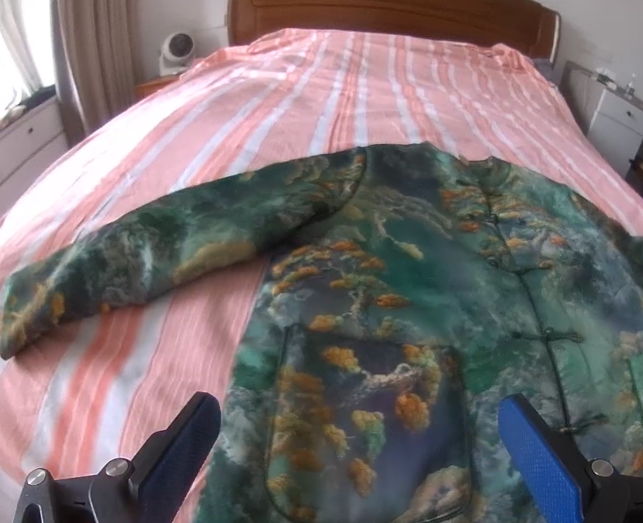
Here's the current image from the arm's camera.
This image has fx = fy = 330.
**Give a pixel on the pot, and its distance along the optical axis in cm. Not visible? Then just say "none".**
none

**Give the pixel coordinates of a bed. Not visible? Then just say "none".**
338,106

